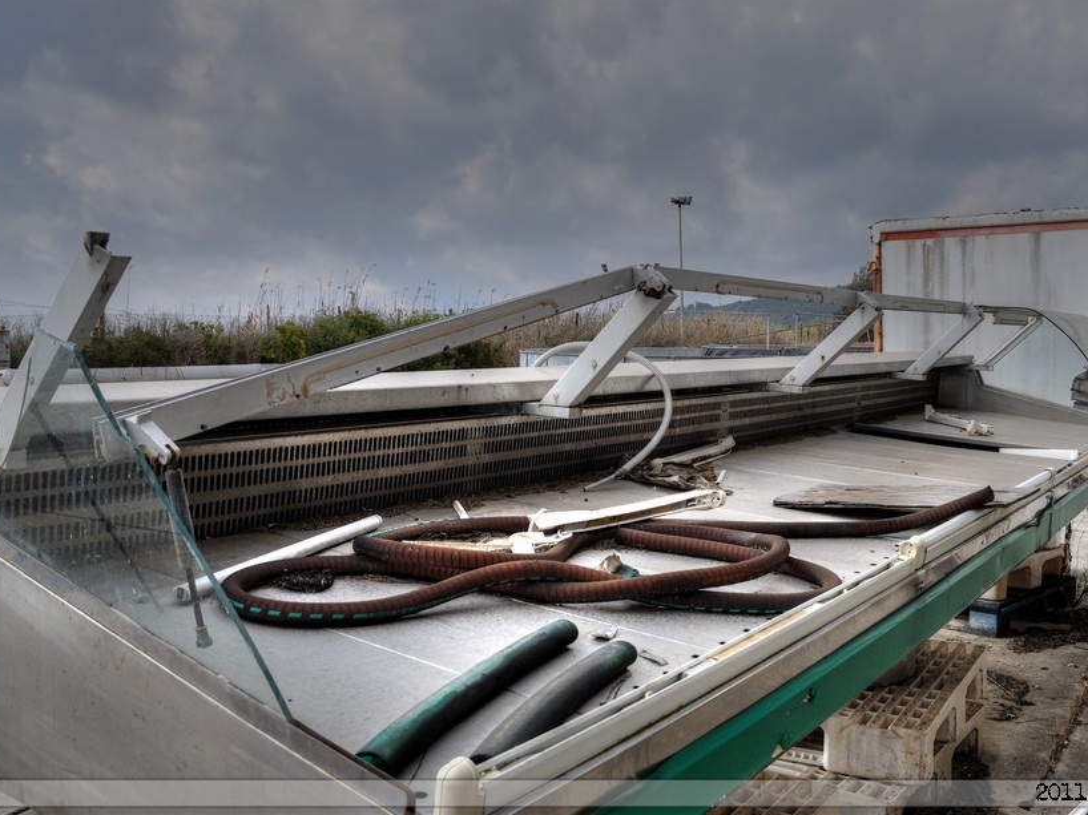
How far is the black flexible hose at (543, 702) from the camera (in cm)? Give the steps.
Edges: (480, 762), (630, 642)
Actual size: about 26.8 cm
Size in pixels = sqrt((630 - 480)^2 + (762 - 642)^2) = 192 px
Focal length: about 910 px
Depth = focal length * actual size / size in pixels = 910 * 26.8 / 192 = 127.0 cm
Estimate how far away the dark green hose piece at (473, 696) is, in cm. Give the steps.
Edges: (372, 767), (569, 620)
Actual size: about 34.1 cm
Size in pixels = sqrt((569 - 372)^2 + (767 - 620)^2) = 246 px
Depth = focal length * actual size / size in pixels = 910 * 34.1 / 246 = 126.1 cm
